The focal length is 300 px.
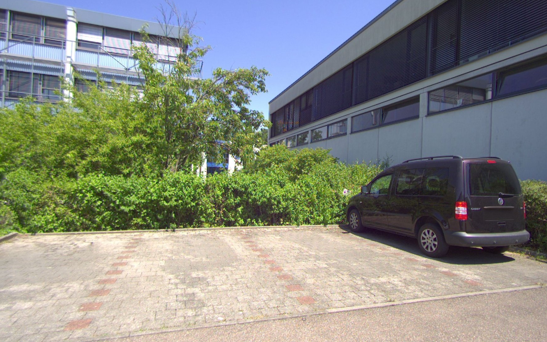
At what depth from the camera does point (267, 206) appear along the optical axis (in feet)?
28.2

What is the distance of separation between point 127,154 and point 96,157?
0.76 metres

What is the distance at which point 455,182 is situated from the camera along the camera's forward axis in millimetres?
5305

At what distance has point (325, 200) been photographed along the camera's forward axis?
9.43m

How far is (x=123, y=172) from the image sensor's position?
30.1ft

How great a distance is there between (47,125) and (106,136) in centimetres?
220

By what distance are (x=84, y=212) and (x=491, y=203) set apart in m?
8.78

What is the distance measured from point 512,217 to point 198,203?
22.3 ft

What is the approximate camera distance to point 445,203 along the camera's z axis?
534 cm

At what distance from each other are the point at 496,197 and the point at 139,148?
835 cm

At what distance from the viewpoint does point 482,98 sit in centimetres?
1003

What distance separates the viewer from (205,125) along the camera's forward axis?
10519mm

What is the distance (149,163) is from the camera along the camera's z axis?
8.86 m

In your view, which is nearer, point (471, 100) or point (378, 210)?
point (378, 210)

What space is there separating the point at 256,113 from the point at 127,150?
5.26 m

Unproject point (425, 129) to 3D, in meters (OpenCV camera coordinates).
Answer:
(6.08, -1.59, 12.17)

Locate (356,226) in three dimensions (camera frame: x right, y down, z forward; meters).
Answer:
(2.24, 1.44, 8.23)

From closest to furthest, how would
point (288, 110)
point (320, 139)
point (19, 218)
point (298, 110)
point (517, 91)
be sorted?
point (19, 218) → point (517, 91) → point (320, 139) → point (298, 110) → point (288, 110)

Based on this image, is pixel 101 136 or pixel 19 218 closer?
pixel 19 218

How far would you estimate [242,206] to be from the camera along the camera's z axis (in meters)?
8.57

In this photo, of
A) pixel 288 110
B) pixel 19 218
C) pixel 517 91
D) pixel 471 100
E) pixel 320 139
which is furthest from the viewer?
pixel 288 110

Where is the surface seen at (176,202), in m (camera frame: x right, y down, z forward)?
(-2.49, 0.78, 7.84)

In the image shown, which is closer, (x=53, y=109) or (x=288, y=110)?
(x=53, y=109)
